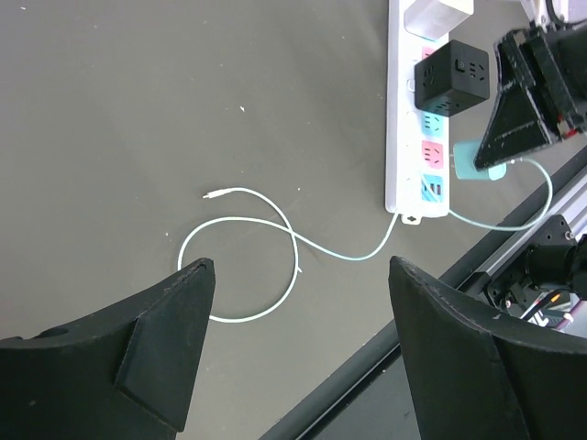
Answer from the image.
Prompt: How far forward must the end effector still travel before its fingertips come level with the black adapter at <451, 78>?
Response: Roughly 0.285 m ahead of the tips.

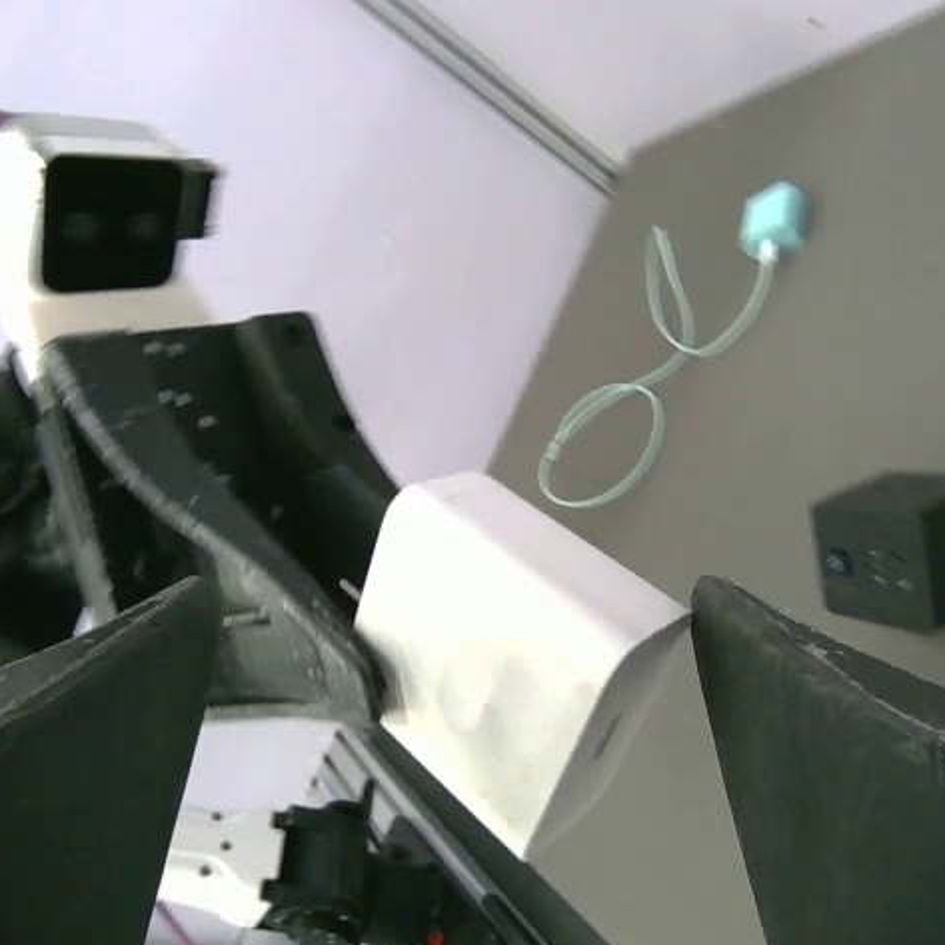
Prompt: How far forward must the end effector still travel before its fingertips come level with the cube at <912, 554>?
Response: Roughly 0.116 m ahead of the tips.

